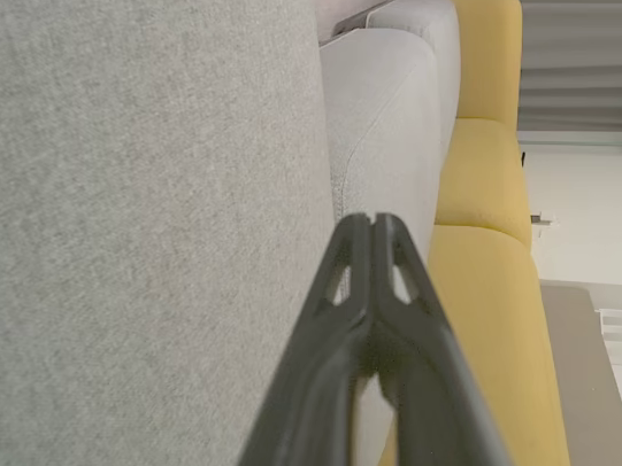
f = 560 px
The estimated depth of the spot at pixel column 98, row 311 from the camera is 16.2 cm.
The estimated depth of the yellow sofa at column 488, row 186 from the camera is 196.7 cm.
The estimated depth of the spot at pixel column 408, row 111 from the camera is 99.7 cm.
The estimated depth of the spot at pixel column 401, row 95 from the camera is 98.4 cm.
